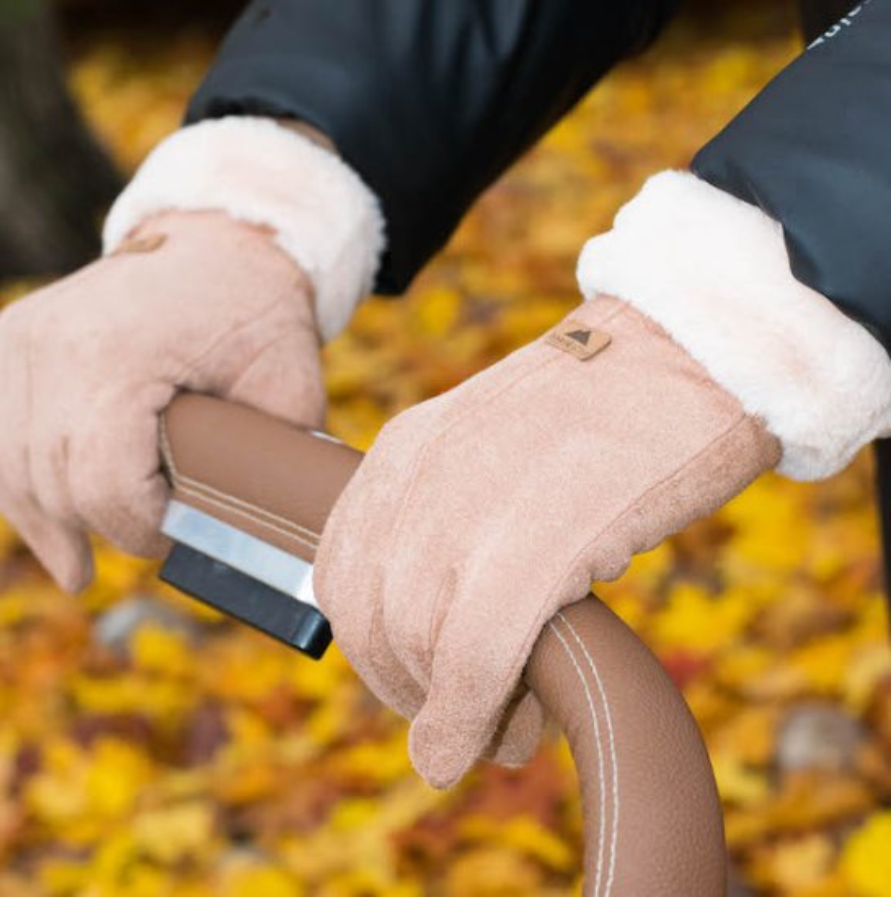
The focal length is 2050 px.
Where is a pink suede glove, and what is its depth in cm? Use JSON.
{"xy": [521, 517], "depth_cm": 62.6}
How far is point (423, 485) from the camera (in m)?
0.642
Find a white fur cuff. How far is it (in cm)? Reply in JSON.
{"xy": [266, 198], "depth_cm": 80.8}
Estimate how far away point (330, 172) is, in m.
0.822
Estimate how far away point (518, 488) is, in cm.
63.2
